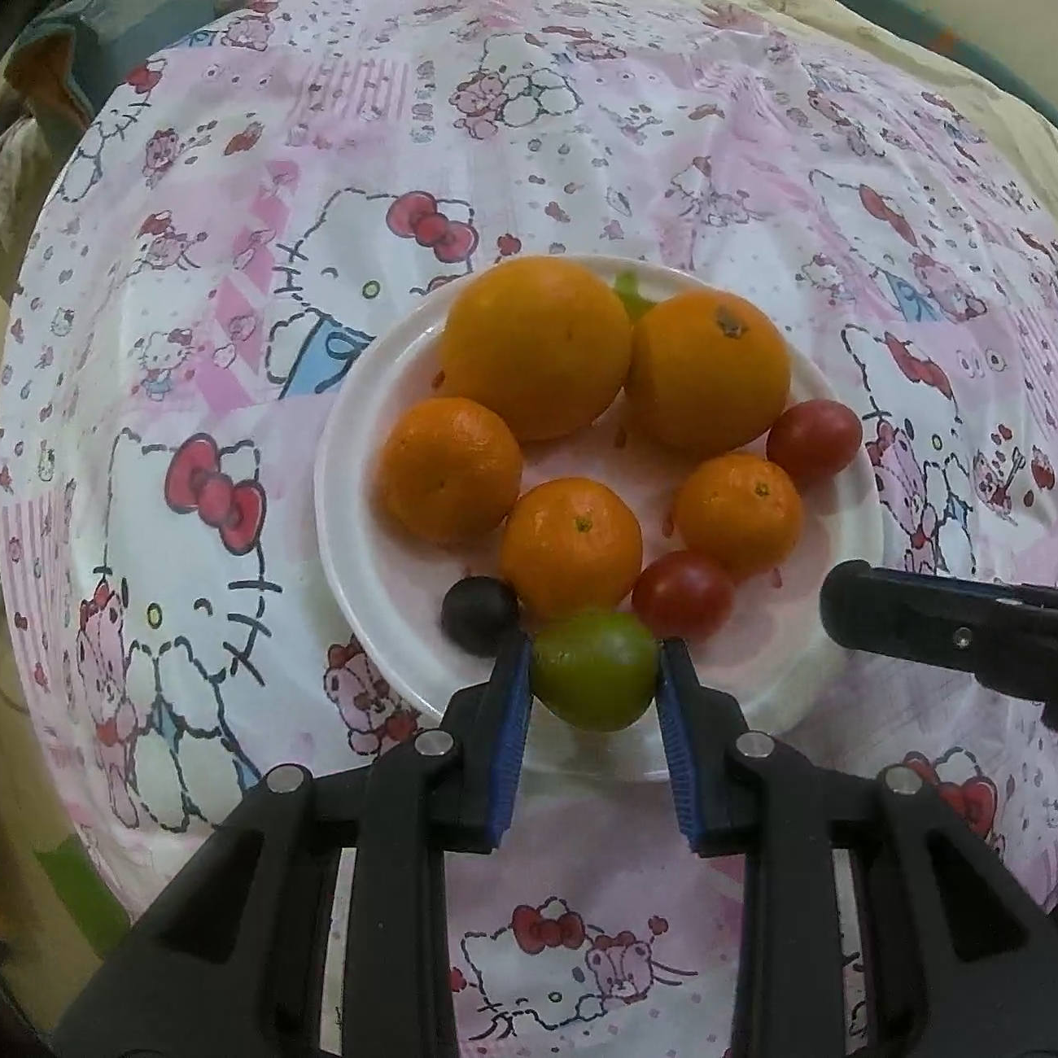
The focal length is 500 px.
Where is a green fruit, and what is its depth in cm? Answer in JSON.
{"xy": [595, 662], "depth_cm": 10.6}
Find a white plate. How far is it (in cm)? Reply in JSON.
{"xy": [771, 655], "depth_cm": 15.4}
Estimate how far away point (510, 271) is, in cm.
14.0
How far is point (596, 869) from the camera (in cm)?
13.4
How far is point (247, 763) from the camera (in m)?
0.110
